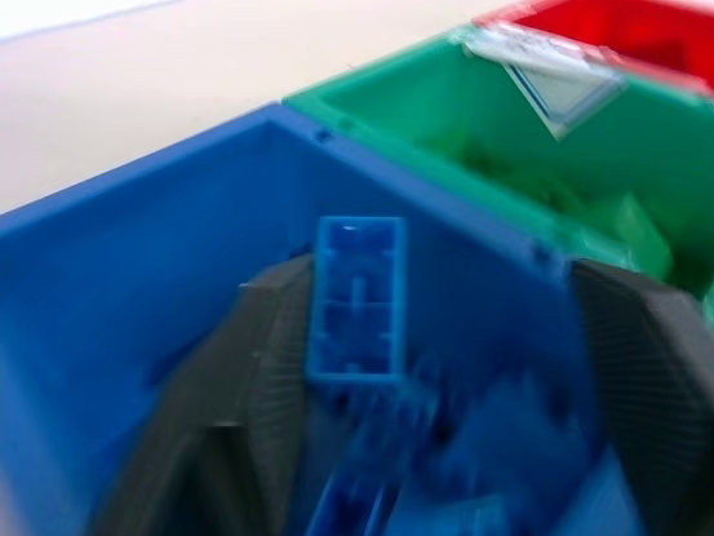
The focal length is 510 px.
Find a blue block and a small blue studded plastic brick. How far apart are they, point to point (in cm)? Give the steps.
Blue block: at (345, 518), depth: about 13.4 cm
Small blue studded plastic brick: at (357, 329), depth: about 11.5 cm
Difference across the image: about 5.4 cm
Depth difference = 13.4 - 11.5 = 1.9 cm
Distance = sqrt(difference across the image^2 + depth difference^2) = sqrt(5.4^2 + 1.9^2) = 5.7 cm
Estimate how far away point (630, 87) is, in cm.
22.0
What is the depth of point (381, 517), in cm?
13.2
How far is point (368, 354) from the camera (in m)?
0.116
